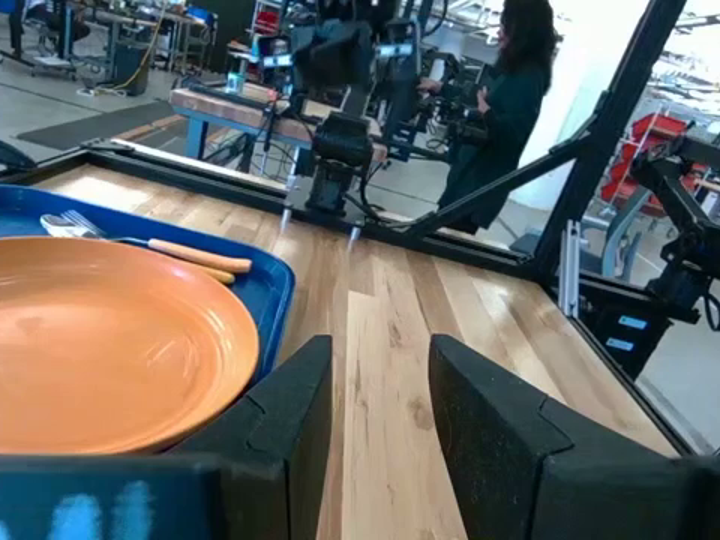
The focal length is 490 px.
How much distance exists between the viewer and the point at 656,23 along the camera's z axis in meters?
0.65

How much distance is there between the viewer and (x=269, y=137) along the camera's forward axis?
69.06 inches

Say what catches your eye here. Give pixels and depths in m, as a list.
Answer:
- person [504, 104]: 1.987 m

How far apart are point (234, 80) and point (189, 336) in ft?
5.78

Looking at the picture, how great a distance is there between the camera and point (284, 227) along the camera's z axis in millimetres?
704

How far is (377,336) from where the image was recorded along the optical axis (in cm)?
49.4

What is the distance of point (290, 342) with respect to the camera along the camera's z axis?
17.22 inches

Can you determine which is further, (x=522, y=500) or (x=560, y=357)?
(x=560, y=357)

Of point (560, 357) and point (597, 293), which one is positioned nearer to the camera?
point (560, 357)

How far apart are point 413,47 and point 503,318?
343 millimetres

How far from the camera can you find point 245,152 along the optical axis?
6.605 ft

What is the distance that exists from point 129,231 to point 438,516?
0.43 metres

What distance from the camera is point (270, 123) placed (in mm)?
1748

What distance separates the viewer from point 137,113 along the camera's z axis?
169.26 inches

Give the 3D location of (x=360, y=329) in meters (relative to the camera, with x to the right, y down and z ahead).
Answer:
(0.000, 0.061, 0.498)

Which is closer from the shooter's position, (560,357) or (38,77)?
(560,357)

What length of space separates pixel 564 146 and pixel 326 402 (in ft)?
2.39

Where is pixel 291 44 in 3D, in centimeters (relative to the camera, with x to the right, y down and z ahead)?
(-7.5, -24.7, 52.8)
